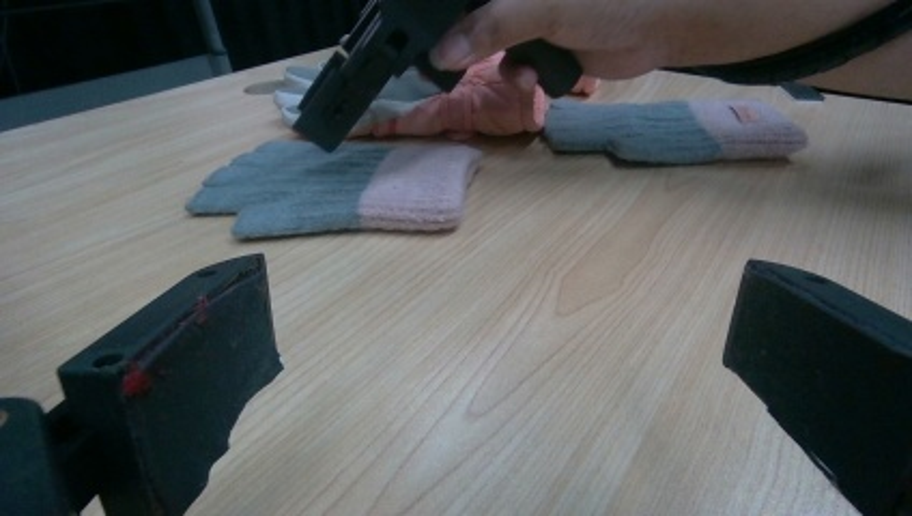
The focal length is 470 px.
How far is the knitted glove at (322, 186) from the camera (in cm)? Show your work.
Real size ~ 15.4 cm
Endpoints: (198, 192), (466, 181)
Apparent size = sqrt((466 - 198)**2 + (192 - 181)**2) = 268 px
Distance from the camera = focal length * real size / apparent size = 470 * 15.4 / 268 = 27.0 cm
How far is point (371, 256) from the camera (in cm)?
22.0
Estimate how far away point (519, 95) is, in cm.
30.2
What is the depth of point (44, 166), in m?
0.32
